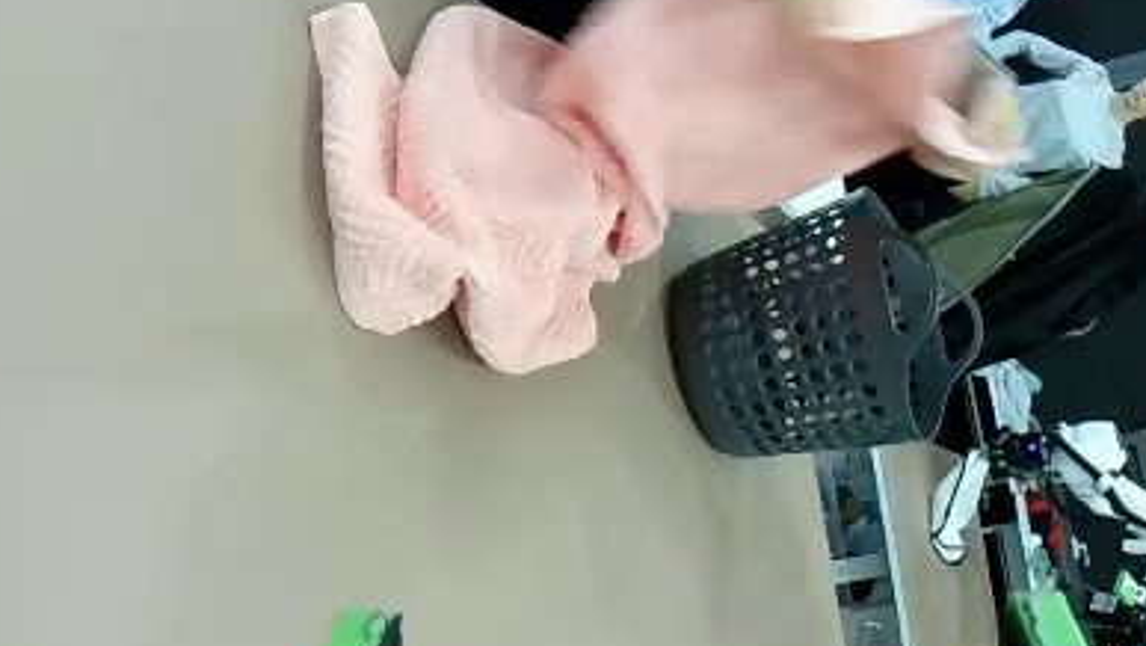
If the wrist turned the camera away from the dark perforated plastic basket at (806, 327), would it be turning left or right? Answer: left
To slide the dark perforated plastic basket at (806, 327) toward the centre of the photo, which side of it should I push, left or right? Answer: right
